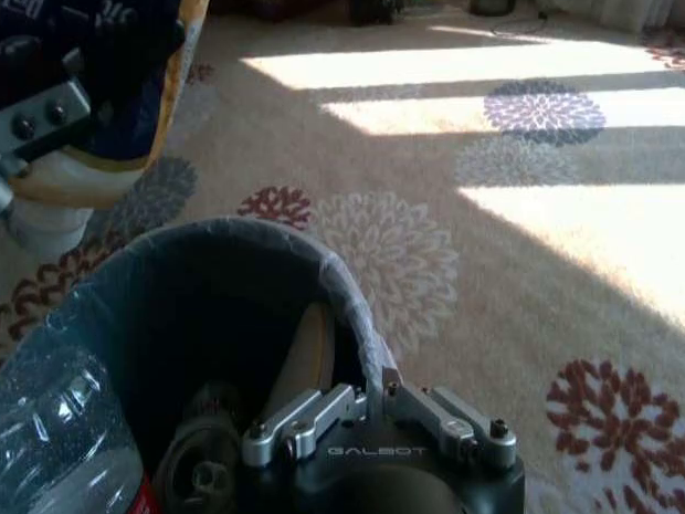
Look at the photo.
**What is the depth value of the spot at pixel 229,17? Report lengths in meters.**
I'd say 2.169 meters.

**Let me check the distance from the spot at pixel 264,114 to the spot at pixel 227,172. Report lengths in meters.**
They're about 0.306 meters apart.

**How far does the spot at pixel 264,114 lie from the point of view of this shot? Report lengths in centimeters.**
Approximately 134.4 centimeters.

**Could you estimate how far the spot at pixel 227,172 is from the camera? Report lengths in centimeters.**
The depth is 112.3 centimeters.

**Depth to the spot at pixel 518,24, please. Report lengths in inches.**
Around 66.1 inches.

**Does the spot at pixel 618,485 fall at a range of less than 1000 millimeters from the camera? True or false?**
true

